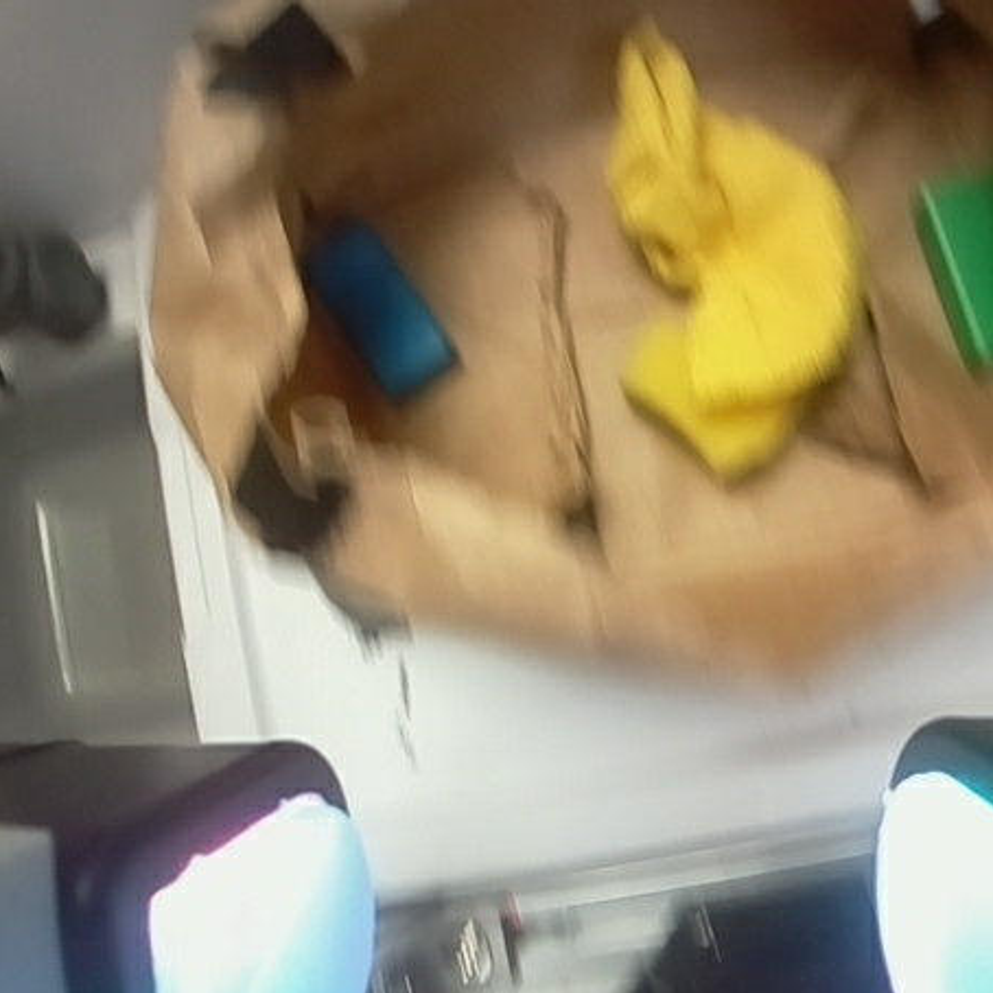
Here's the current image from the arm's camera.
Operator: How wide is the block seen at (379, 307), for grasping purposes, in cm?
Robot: 3.1 centimeters
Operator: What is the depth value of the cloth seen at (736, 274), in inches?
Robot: 9.6 inches
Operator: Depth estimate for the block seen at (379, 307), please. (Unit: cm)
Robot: 25.8 centimeters
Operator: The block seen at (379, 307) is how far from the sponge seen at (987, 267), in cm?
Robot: 20.8 centimeters
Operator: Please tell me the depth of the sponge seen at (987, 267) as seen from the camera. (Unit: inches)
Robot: 9.0 inches
